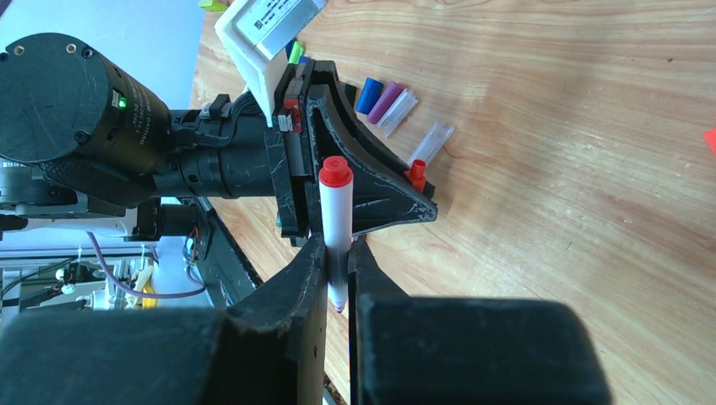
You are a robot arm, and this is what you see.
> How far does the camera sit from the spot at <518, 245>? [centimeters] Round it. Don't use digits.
twenty-two centimetres
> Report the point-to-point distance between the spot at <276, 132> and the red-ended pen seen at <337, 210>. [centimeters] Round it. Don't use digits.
nine centimetres
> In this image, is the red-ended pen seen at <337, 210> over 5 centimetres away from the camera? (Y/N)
Y
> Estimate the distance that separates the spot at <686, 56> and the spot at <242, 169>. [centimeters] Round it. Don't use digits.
twenty-three centimetres
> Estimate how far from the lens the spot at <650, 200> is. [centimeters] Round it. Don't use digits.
seventeen centimetres
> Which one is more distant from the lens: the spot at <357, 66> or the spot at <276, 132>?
the spot at <357, 66>
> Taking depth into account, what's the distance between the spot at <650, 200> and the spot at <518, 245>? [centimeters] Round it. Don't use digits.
seven centimetres
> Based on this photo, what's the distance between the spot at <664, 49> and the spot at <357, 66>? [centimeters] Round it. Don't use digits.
twenty-four centimetres
